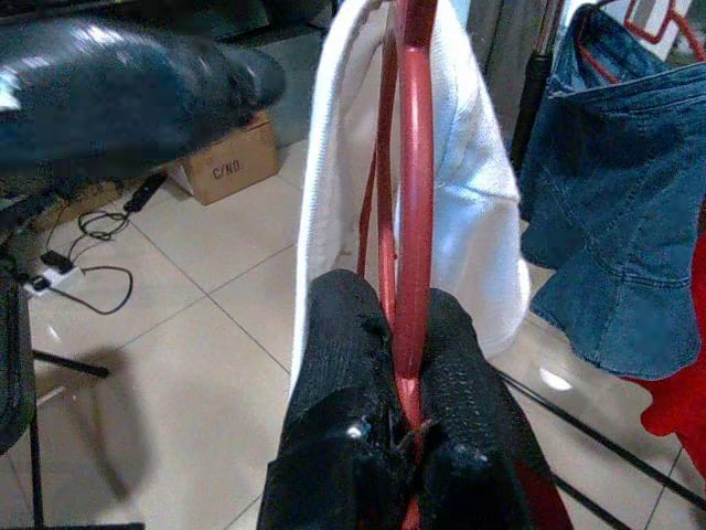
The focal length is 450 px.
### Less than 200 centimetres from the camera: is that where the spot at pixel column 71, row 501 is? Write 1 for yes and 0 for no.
1

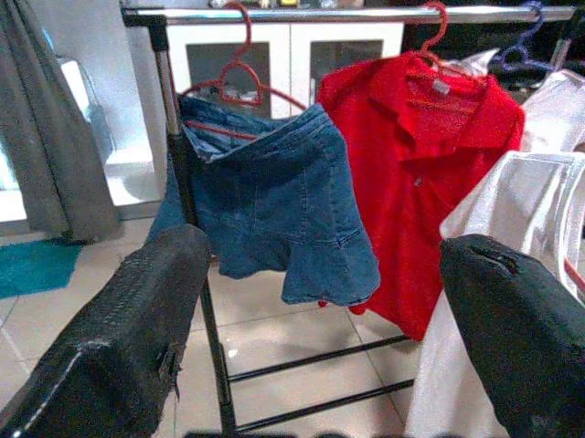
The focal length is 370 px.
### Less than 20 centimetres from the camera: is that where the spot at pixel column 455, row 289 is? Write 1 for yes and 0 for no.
1

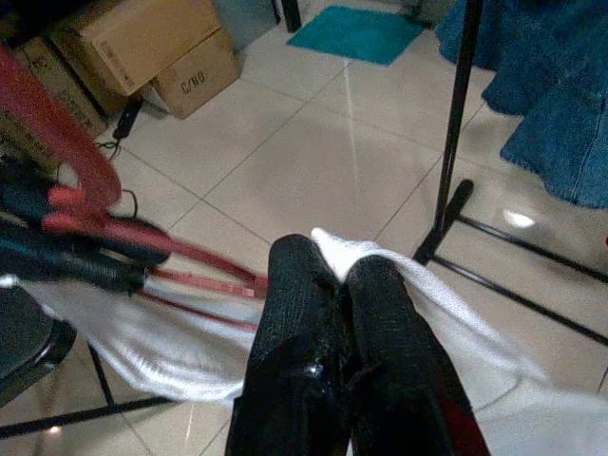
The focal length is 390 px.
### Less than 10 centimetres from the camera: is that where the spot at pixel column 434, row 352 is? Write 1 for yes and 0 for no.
1

